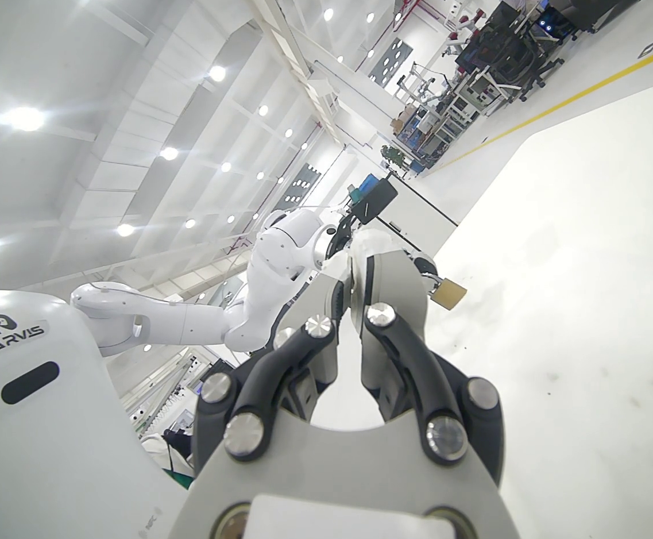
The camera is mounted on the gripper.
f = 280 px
Question: Tell me the distance from the viewpoint to the surface at (251, 451). Round it. Tell me briefly.
Answer: 7 cm.

Question: If you measured from the camera, would the surface at (595, 489) or the surface at (387, 435) be closer? Answer in a sentence.
Answer: The surface at (387, 435) is the nearer one.

Question: What's the depth of the surface at (230, 508) in this frame? Round it. Tell me briefly.
Answer: Approximately 6 cm.

Question: Which sits in front relative to the camera, the surface at (324, 204) or the surface at (241, 324)? Answer in a sentence.
Answer: The surface at (241, 324) is nearer the lens.

Question: Distance from camera to the surface at (78, 370): does it exceed 90 cm?
Answer: Nope.

